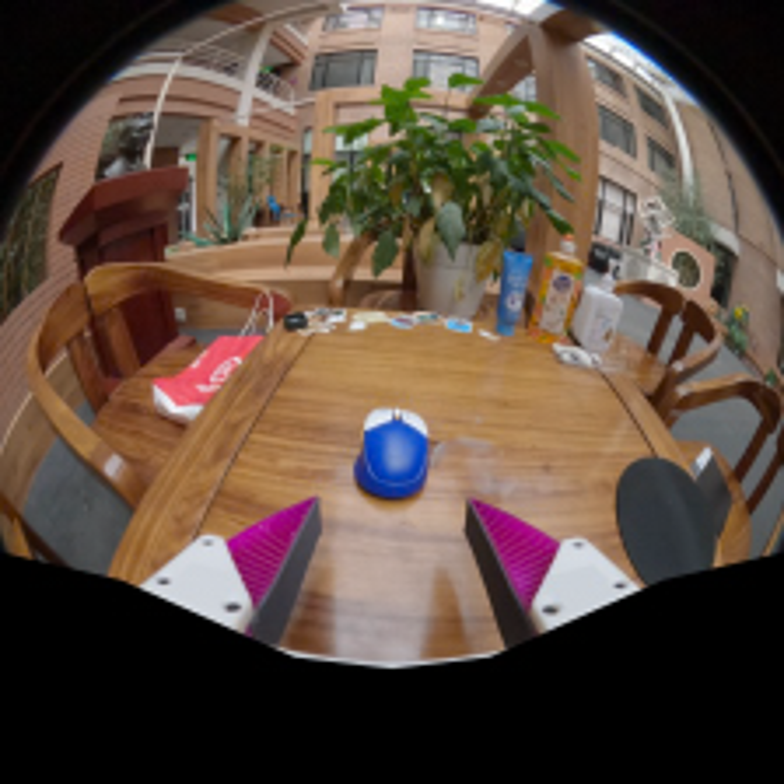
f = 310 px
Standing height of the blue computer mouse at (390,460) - 3.9 cm
